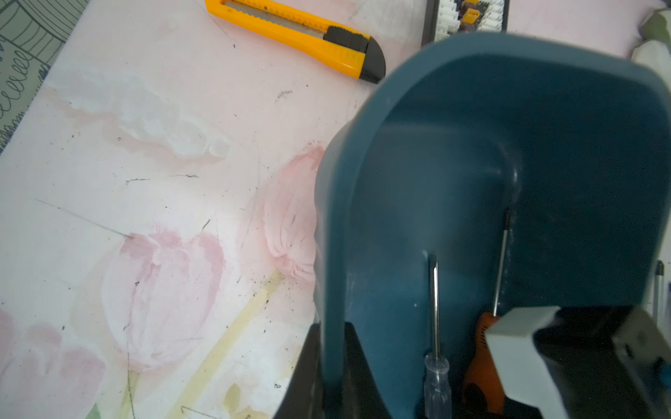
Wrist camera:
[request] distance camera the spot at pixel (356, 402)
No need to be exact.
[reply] 6 cm
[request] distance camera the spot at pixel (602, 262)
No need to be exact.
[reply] 13 cm
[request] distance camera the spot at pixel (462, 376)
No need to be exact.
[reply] 17 cm
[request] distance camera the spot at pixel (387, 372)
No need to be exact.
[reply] 15 cm
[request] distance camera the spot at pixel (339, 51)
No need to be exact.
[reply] 19 cm
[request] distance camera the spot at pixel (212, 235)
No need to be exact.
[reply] 19 cm
